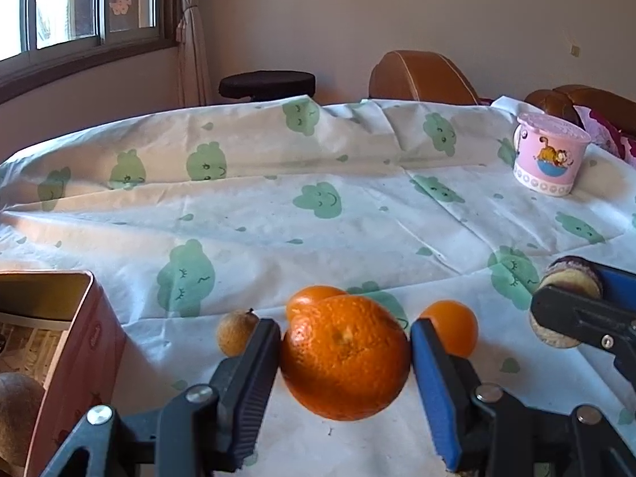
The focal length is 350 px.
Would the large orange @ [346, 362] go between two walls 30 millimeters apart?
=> no
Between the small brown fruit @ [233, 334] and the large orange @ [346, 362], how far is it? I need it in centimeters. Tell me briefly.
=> Between the large orange @ [346, 362] and the small brown fruit @ [233, 334], the distance is 8.6 centimeters.
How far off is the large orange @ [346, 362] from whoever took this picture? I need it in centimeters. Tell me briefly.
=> The z-distance from the camera to the large orange @ [346, 362] is 10.2 centimeters.
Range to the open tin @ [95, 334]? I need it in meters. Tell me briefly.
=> Measured from the camera, the open tin @ [95, 334] is 0.141 meters away.
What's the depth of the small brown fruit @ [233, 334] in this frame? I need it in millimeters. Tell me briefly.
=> Relative to the camera, the small brown fruit @ [233, 334] sits at a depth of 166 millimeters.
